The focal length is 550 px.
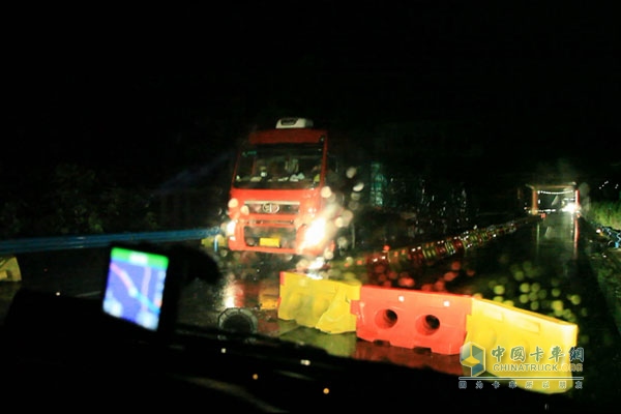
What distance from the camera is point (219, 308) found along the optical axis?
8914 mm

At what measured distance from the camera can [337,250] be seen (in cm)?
1497

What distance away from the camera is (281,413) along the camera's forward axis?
2734 millimetres

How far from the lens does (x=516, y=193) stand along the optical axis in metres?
51.3

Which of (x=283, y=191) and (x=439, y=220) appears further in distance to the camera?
(x=439, y=220)

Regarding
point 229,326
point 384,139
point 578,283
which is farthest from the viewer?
point 384,139

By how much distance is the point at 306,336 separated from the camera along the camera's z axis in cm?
743

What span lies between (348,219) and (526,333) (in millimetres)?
9316

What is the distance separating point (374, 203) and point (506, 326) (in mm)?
12932

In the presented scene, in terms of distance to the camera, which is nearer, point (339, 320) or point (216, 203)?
point (339, 320)

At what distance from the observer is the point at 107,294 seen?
366cm

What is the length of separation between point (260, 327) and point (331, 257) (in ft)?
21.8

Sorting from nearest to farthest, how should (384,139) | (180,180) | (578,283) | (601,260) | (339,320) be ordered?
(339,320)
(578,283)
(601,260)
(180,180)
(384,139)

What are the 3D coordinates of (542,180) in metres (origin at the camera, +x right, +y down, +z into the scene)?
(25.52, -2.90, 60.16)

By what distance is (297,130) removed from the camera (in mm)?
13914

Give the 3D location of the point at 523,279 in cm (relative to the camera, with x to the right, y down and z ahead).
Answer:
(505, 173, 1300)

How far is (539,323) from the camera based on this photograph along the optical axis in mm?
5797

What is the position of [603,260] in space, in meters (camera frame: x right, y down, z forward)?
(8.84, 1.61, 16.50)

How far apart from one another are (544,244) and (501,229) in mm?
5564

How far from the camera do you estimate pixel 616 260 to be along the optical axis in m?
14.4

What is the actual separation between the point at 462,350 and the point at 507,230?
24999mm

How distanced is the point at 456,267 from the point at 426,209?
14.6 m

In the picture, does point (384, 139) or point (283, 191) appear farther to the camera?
point (384, 139)
